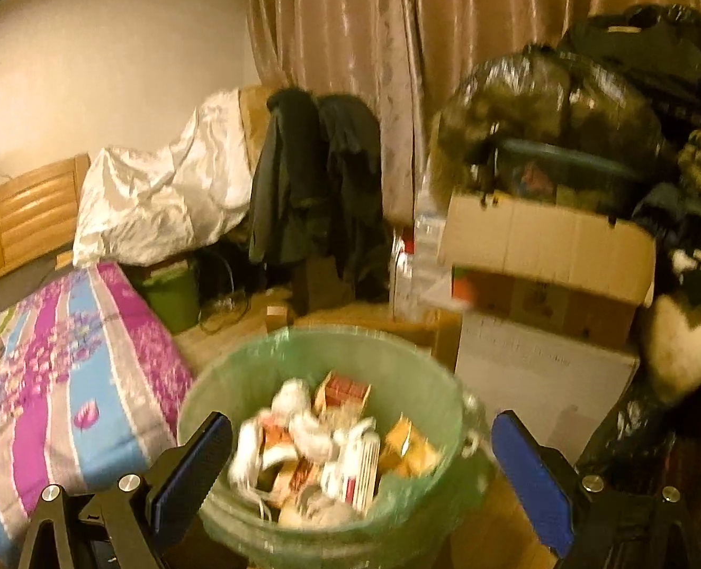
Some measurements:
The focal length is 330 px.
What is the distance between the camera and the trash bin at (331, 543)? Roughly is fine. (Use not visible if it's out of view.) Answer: 15 cm
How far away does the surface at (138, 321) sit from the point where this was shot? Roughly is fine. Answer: 48 cm
